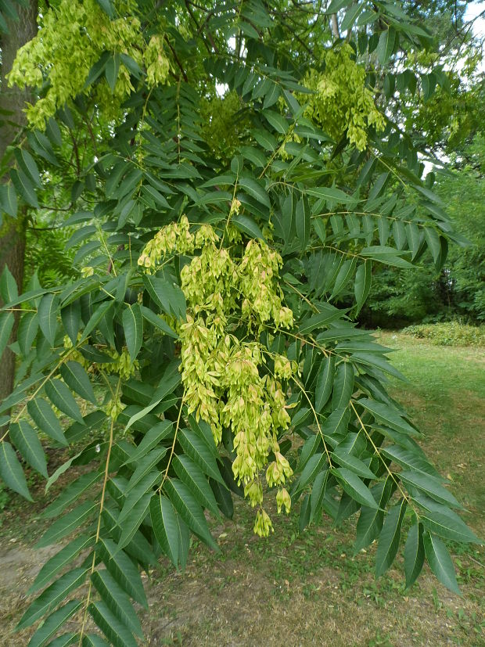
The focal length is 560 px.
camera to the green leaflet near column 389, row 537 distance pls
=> 68.4 centimetres
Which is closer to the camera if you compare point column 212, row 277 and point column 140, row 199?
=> point column 212, row 277
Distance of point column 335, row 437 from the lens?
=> 72.6 centimetres
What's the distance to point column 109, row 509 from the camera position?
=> 69.6 centimetres
